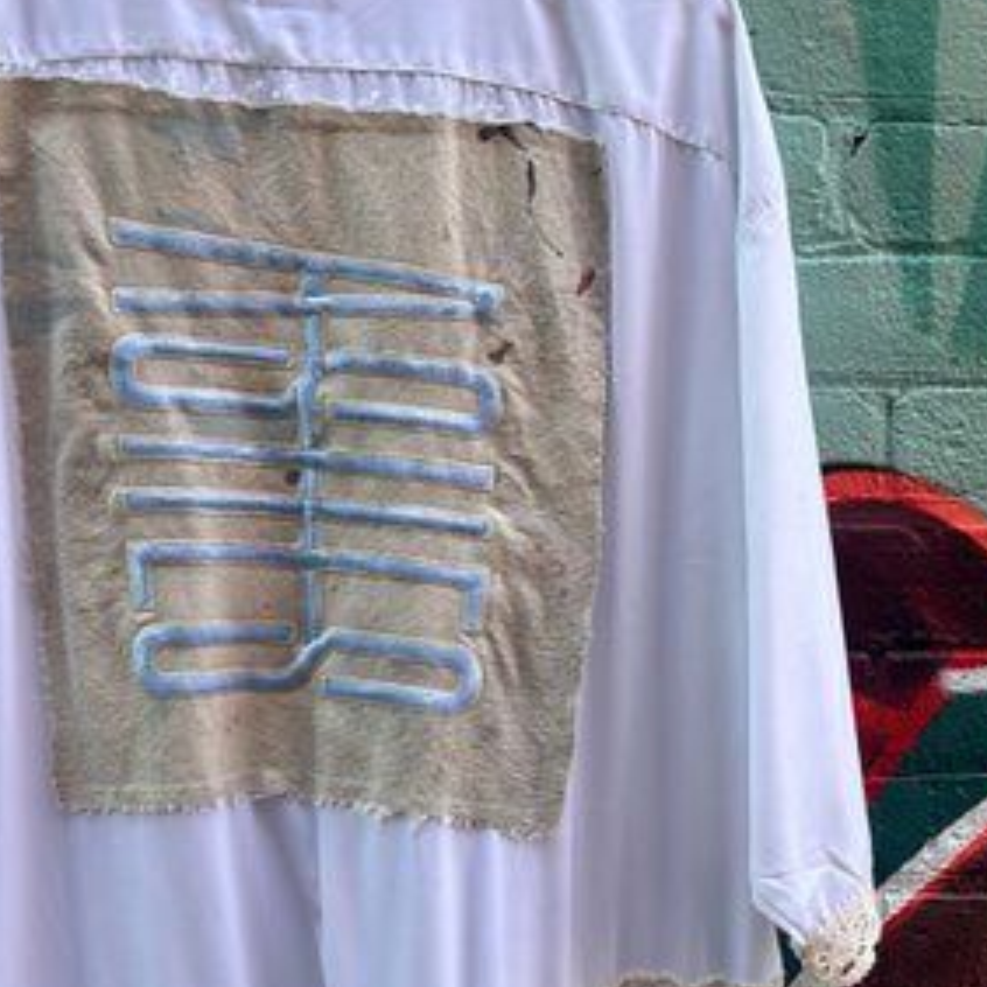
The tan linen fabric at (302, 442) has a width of 22.5 cm.
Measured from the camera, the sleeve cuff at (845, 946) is 82.5 cm away.
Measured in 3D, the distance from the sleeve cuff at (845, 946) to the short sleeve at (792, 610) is 13.2 cm.
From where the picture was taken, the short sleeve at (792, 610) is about 81.8 cm away.
